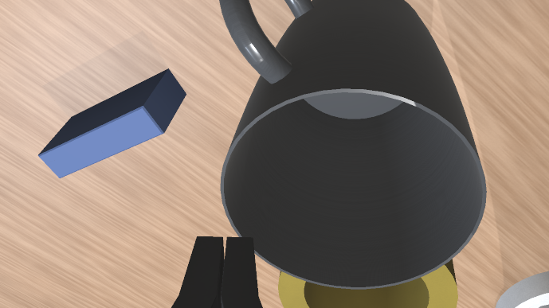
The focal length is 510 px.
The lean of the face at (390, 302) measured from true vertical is 0°.
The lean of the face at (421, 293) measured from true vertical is 0°.
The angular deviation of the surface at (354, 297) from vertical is 0°.
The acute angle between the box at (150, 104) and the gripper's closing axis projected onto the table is 31°.
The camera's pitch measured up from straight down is 37°.
